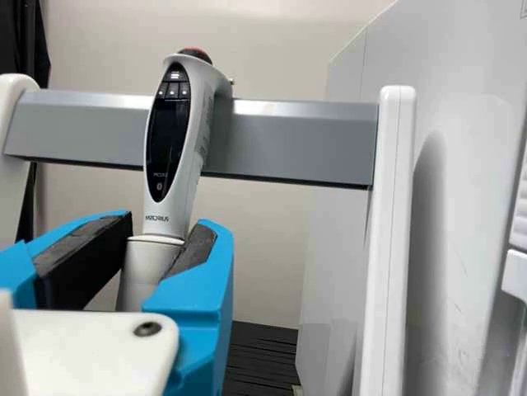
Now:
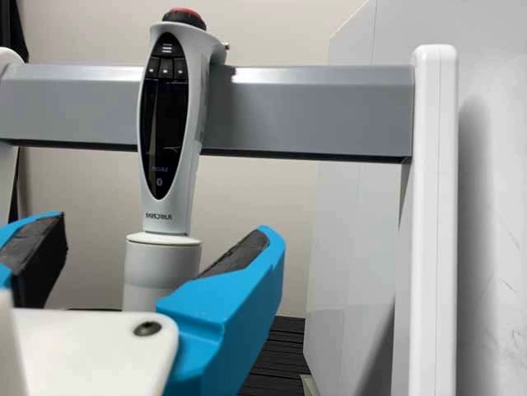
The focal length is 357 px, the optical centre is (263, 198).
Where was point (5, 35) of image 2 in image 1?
[30, 47]
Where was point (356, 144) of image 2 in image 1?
[324, 172]
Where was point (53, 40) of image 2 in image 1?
[75, 53]
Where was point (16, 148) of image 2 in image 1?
[27, 163]
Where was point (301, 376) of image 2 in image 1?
[293, 387]
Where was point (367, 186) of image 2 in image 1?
[352, 206]
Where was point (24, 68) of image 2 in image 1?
[39, 93]
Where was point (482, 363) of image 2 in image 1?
[435, 378]
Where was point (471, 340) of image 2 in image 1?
[427, 356]
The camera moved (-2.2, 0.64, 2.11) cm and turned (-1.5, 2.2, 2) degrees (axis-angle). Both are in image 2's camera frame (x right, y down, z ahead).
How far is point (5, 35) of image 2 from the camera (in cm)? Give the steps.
In image 1: (30, 47)
Lens distortion: small
Corrected for the turn = (30, 47) rotated by (1.5, -2.2, -2) degrees = (2, 40)
Shift in y = 40 - 35 = 5 px, too small to triangulate
Estimated depth ≈ 87.8 cm
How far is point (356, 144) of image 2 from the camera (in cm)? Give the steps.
In image 1: (324, 172)
Lens distortion: small
Corrected for the turn = (324, 172) rotated by (1.5, -2.2, -2) degrees = (309, 161)
Shift in x = 309 - 356 = -47 px
Pixels from centre = 309 - 263 = 46 px
Depth = (focal length · move right - pixels from centre · move ahead) / shift = (357 · (-2.2) - 46 · 2.11) / (-47) = (-785.4 - 97.06) / (-47) = -882.46 / (-47) = 18.8 cm
